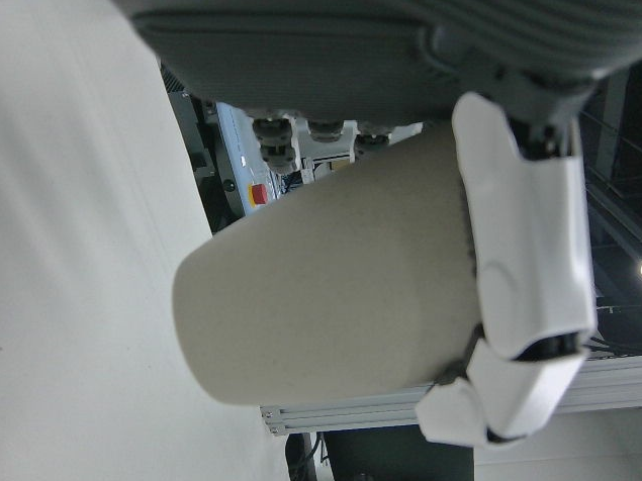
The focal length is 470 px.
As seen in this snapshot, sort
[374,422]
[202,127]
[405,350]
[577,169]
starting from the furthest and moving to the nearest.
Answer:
1. [374,422]
2. [202,127]
3. [405,350]
4. [577,169]

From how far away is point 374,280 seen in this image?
0.104 meters

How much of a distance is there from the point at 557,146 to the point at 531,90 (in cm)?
1.1

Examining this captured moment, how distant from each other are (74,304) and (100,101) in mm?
148

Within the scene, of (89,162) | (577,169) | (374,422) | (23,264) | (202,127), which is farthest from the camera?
(374,422)

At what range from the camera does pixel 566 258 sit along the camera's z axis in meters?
0.074

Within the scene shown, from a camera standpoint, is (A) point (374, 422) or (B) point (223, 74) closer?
(B) point (223, 74)

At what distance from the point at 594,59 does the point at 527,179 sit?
19 mm

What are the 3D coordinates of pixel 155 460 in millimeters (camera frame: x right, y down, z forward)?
(-125, 165, 352)

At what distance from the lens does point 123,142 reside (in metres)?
0.360

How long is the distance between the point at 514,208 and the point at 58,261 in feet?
0.884

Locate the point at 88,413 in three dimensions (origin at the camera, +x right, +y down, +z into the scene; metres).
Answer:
(-0.140, 0.105, 0.282)

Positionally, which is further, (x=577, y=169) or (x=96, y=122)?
(x=96, y=122)

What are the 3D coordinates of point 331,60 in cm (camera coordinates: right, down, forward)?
(0.2, -3.1, 8.0)

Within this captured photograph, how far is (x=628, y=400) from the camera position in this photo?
0.576 meters

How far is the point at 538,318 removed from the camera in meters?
0.076

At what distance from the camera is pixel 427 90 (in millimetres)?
87

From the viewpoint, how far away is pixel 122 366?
12.76 inches

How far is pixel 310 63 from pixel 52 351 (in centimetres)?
24.8

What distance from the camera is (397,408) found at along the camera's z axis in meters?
0.626

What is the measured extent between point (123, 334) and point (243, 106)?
28.2 cm

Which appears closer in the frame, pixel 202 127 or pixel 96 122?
pixel 96 122

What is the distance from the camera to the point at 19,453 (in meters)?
0.228
